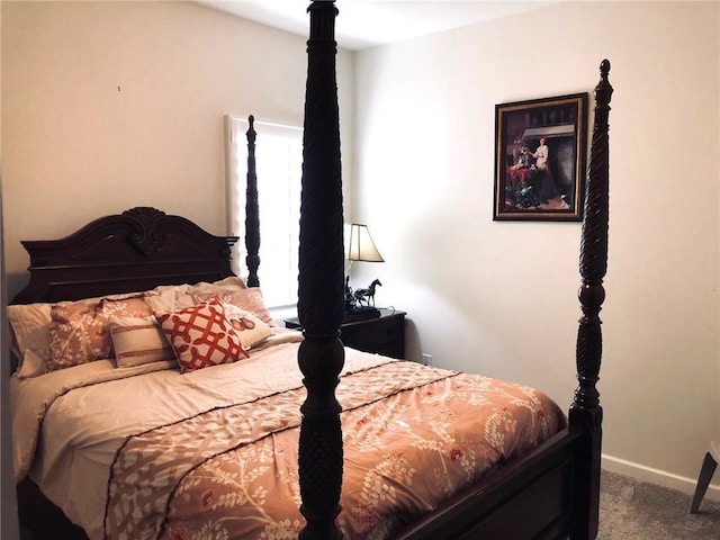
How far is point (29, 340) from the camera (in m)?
2.506
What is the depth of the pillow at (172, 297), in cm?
290.0
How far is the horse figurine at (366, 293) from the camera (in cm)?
398.8
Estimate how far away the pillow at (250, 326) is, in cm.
285.0
